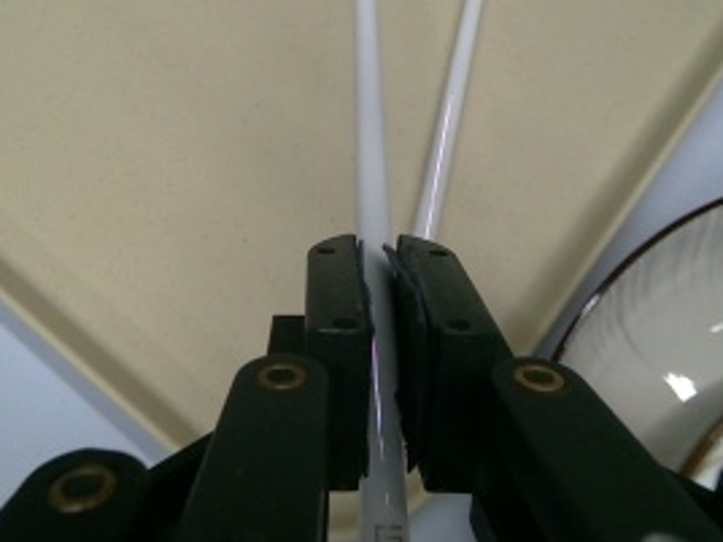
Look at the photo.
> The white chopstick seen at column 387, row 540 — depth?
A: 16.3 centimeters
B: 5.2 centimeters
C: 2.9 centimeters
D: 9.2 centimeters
D
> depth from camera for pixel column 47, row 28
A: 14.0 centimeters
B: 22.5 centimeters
B
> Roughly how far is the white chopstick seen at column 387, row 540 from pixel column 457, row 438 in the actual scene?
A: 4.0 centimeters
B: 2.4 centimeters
B
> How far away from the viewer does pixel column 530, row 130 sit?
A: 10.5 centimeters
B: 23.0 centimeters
B
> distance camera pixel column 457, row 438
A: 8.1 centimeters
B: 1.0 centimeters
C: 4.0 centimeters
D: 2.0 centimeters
A
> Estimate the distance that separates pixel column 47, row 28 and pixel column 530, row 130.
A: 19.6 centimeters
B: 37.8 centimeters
A
